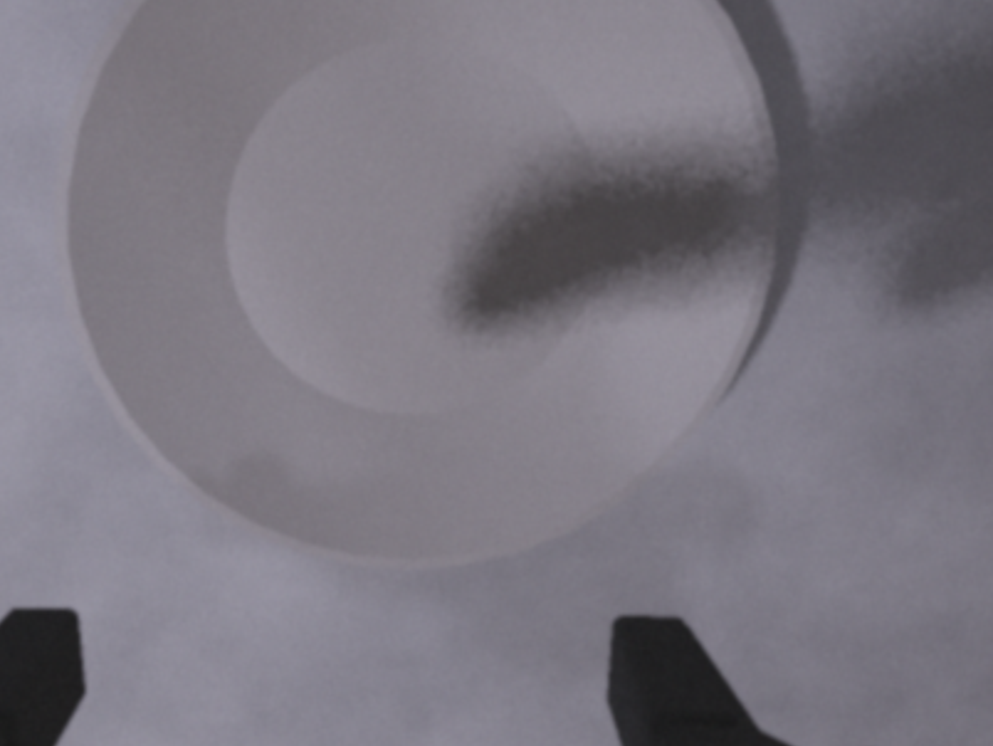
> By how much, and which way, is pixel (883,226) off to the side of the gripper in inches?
5.1 inches to the right
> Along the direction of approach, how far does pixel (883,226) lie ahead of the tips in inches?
5.4 inches
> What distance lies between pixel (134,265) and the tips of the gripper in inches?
5.1 inches
